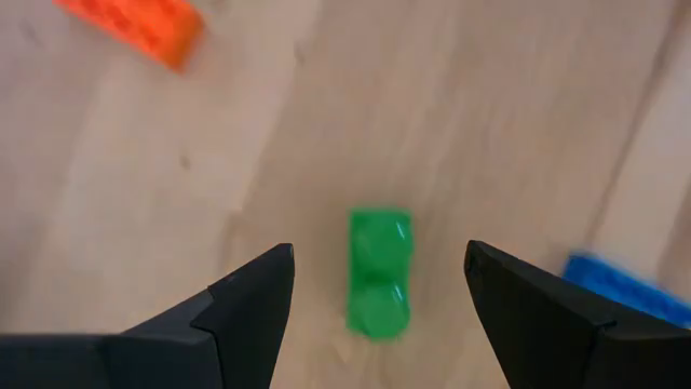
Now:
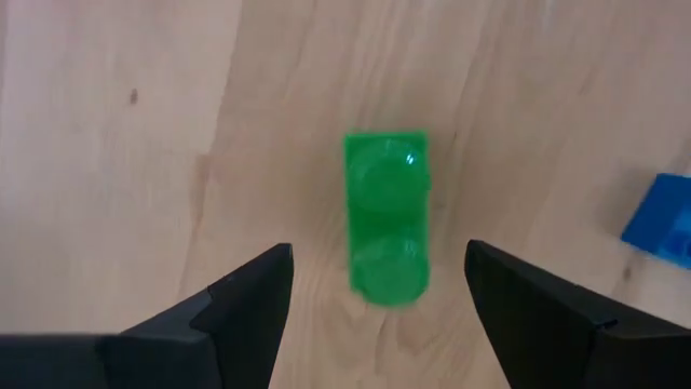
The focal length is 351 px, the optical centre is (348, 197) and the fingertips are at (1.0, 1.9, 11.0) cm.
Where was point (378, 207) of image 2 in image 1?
[376, 264]
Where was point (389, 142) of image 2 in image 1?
[386, 219]
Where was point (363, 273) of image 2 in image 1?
[360, 315]
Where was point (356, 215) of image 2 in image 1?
[357, 271]
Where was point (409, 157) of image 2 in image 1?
[400, 230]
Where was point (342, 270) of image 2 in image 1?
[340, 315]
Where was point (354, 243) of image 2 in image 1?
[353, 292]
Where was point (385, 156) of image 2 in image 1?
[384, 228]
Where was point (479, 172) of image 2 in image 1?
[447, 244]
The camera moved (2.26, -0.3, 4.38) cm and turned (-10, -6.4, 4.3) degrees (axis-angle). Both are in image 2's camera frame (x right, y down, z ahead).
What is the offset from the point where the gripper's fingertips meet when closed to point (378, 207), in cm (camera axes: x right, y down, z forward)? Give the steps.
Match in image 1: (376, 264)
Lens distortion: small
With the camera's turn undone = (376, 264) rotated by (10, 6.4, -4.3) degrees = (418, 199)
Shift in x = 418 - 378 = 40 px
Pixels from centre = 418 - 348 = 70 px
Depth = (focal length * move right - pixels from centre * move ahead) / shift = (351 * 2.26 - 70 * 4.38) / 40 = (793.26 - 306.6) / 40 = 486.66 / 40 = 12.2 cm
Right of the camera = (x - centre x) * depth / focal length = (378 - 348) * 12.2 / 351 = 1.0 cm
Down from the camera = (y - centre y) * depth / focal length = (207 - 197) * 12.2 / 351 = 0.3 cm
From the fingertips = (right, down, depth) - fingertips = (1.0, 0.3, 12.2) - (1.0, 1.9, 11.0) = (0.0, -1.6, 1.2) cm
Would the fingertips close on that exact spot? no
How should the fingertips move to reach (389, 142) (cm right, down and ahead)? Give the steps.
Match in image 1: (386, 219)
Lens distortion: small
With the camera's turn undone = (386, 219) rotated by (10, 6.4, -4.3) degrees = (426, 153)
Shift in x = 426 - 389 = 37 px
Pixels from centre = 426 - 348 = 78 px
Depth = (focal length * move right - pixels from centre * move ahead) / shift = (351 * 2.26 - 78 * 4.38) / 37 = (793.26 - 341.64) / 37 = 451.62 / 37 = 12.2 cm
Right of the camera = (x - centre x) * depth / focal length = (389 - 348) * 12.2 / 351 = 1.4 cm
Down from the camera = (y - centre y) * depth / focal length = (142 - 197) * 12.2 / 351 = -1.9 cm
From the fingertips = (right, down, depth) - fingertips = (1.4, -1.9, 12.2) - (1.0, 1.9, 11.0) = (0.4, -3.8, 1.2) cm
Would the fingertips close on that exact spot? no
